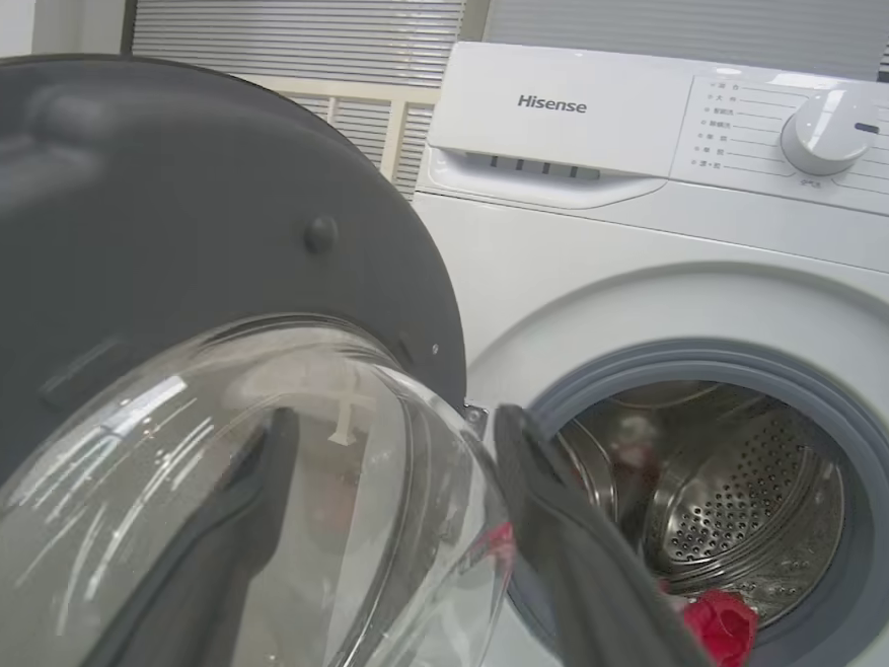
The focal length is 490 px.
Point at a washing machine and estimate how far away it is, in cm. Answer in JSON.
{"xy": [737, 236], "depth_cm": 36.9}
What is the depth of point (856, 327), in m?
0.362
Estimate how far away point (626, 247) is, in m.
0.398
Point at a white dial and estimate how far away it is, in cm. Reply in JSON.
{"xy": [831, 130], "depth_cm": 32.9}
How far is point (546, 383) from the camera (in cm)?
45.2
